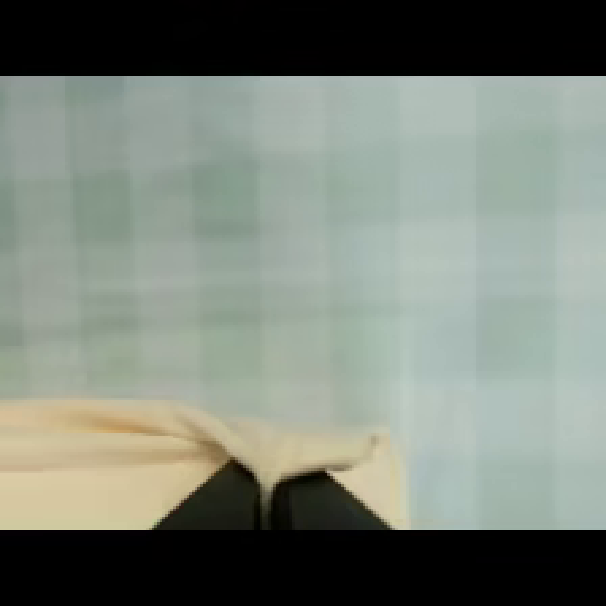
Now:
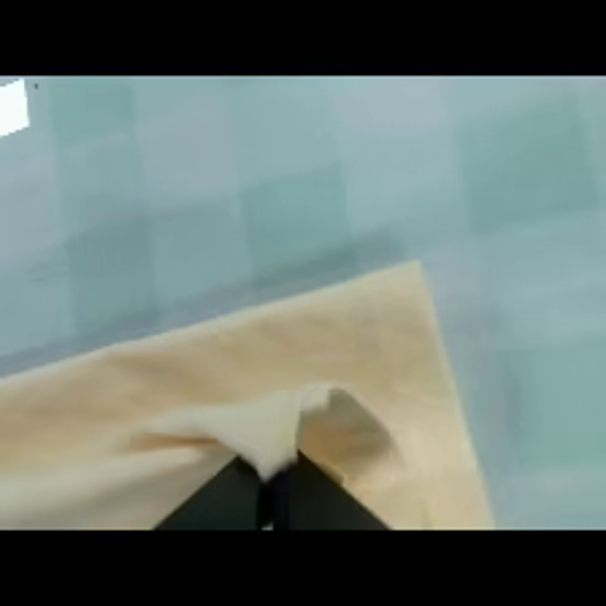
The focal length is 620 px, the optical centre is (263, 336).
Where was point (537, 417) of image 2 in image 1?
[467, 334]
